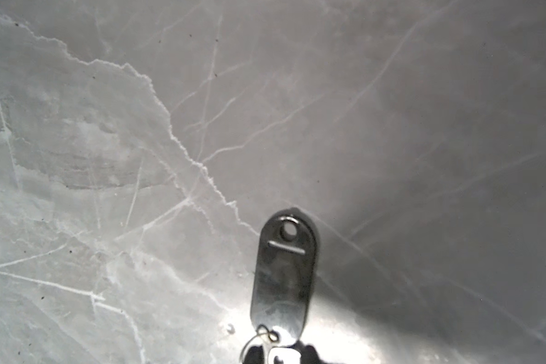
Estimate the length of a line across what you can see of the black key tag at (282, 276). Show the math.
Physical span ≈ 2.3 cm
Endpoints: (255, 273), (313, 280)
Span in the image = sqrt((313 - 255)^2 + (280 - 273)^2) = 58 px
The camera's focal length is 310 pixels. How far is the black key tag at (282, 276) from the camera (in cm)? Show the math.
Distance = focal length * physical span / span in the image = 310 * 2.3 / 58 = 12.3 cm
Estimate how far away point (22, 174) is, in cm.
16.5
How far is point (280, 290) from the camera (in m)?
0.120
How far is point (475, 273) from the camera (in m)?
0.097
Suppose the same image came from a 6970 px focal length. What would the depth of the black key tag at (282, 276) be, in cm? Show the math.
Distance = focal length * physical span / span in the image = 6970 * 2.3 / 58 = 276.4 cm
